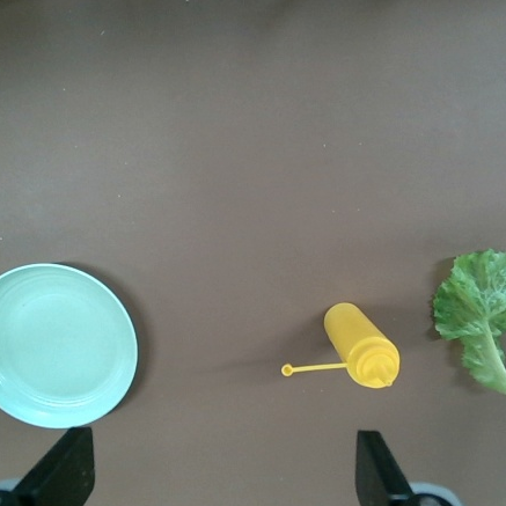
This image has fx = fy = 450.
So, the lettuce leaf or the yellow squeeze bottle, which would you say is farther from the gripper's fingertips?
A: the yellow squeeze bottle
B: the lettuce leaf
B
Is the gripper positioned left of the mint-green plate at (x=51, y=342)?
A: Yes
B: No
B
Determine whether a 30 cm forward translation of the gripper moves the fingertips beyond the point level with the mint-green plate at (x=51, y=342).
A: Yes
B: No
B
